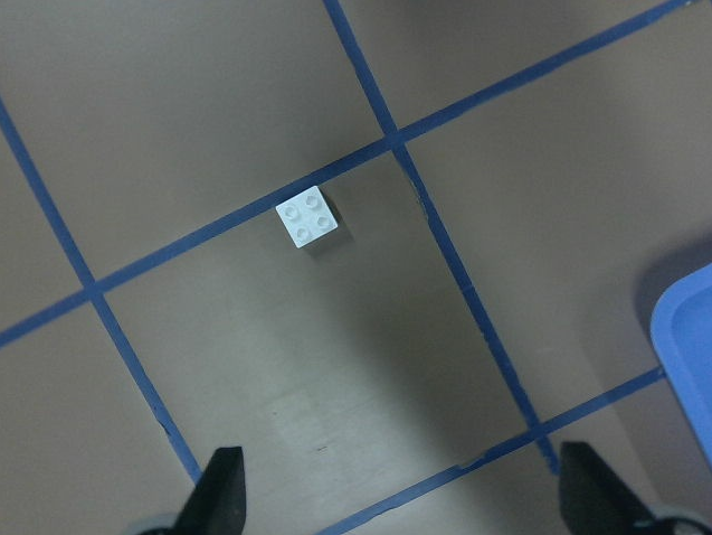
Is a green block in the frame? Nope.
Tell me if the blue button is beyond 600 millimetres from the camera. I can't tell, because I don't see any blue button.
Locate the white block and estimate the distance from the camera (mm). x=307, y=217, 360 millimetres
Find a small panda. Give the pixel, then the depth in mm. I can't spot any small panda.
